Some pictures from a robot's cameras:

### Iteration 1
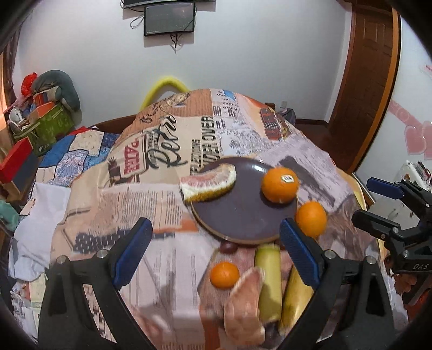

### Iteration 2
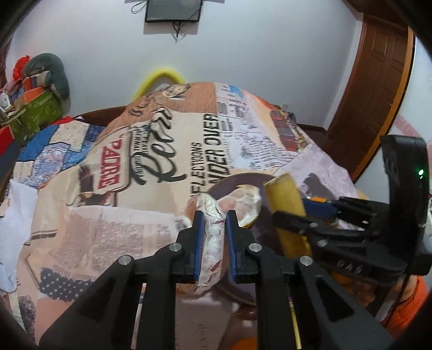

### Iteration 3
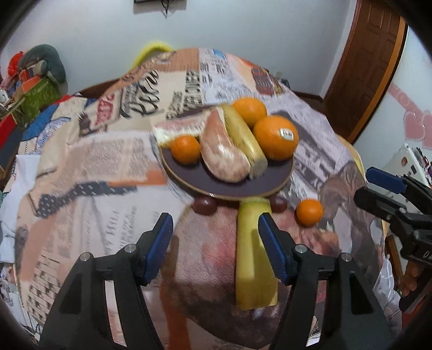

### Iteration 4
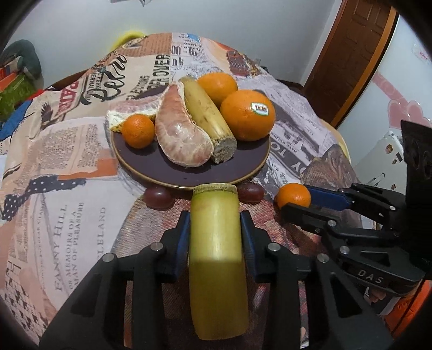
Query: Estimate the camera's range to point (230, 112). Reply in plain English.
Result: The distance between the camera and point (230, 112) comes out to 0.169 meters.
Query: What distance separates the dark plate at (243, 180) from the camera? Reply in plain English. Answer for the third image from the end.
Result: The picture puts the dark plate at (243, 180) at a depth of 0.242 meters.
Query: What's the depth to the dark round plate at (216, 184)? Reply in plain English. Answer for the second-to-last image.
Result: The range from the camera to the dark round plate at (216, 184) is 0.192 meters.
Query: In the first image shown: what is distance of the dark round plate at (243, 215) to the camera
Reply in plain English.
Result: The camera sees the dark round plate at (243, 215) at a depth of 0.268 meters.
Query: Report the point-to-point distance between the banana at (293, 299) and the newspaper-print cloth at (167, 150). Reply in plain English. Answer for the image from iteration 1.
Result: The distance separating the banana at (293, 299) and the newspaper-print cloth at (167, 150) is roughly 0.412 meters.
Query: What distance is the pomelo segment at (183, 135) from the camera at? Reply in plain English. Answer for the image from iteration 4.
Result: The pomelo segment at (183, 135) sits 0.149 meters from the camera.
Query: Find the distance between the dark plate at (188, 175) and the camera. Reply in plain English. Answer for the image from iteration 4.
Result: The distance between the camera and the dark plate at (188, 175) comes out to 0.156 meters.
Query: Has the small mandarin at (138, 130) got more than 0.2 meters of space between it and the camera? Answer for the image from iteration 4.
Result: no
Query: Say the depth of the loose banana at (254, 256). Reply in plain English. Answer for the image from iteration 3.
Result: The depth of the loose banana at (254, 256) is 0.124 meters.
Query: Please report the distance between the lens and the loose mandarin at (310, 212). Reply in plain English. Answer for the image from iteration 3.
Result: The range from the camera to the loose mandarin at (310, 212) is 0.161 meters.
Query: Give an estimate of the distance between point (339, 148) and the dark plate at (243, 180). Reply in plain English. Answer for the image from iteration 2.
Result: Straight-line distance, point (339, 148) to the dark plate at (243, 180): 2.195 meters.
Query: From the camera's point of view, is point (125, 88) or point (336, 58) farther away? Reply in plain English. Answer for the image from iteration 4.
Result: From the camera's viewpoint, the farther of point (336, 58) and point (125, 88) is point (336, 58).
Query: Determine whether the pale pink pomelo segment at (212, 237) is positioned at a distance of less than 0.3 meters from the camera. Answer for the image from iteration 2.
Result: yes
